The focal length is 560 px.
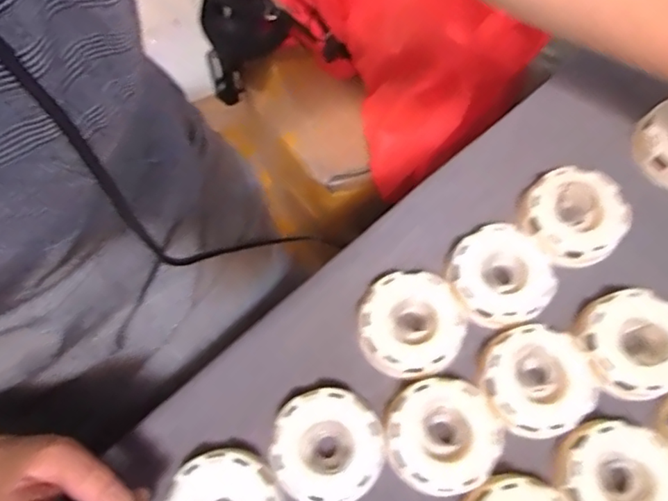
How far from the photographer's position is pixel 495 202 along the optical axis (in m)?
0.39

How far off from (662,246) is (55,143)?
412 mm

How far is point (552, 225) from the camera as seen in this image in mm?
374

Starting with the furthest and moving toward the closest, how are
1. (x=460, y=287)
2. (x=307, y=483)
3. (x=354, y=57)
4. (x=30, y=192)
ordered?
1. (x=354, y=57)
2. (x=460, y=287)
3. (x=307, y=483)
4. (x=30, y=192)

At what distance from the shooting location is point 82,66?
246mm

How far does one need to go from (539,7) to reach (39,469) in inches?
14.68

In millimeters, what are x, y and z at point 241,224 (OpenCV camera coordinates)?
(-81, -23, 490)

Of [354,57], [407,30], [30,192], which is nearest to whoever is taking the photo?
[30,192]

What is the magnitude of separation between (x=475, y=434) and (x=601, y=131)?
0.25m

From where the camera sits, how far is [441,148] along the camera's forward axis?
69.6 cm

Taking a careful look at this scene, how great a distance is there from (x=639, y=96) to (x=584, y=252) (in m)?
0.14

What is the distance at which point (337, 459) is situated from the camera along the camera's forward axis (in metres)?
0.33

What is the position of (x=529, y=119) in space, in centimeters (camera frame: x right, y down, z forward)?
(15.1, -10.1, 43.1)

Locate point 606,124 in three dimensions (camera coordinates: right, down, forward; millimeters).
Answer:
(208, -96, 425)

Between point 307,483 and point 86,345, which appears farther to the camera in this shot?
point 86,345

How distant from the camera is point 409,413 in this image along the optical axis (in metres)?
0.33

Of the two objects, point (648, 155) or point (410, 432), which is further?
point (648, 155)

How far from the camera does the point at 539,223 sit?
1.237 ft

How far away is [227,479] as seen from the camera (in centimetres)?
32.5

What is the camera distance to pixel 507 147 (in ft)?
1.37

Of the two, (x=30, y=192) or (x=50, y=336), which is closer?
(x=30, y=192)

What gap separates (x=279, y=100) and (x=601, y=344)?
24.43 inches

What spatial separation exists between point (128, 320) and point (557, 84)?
15.43 inches
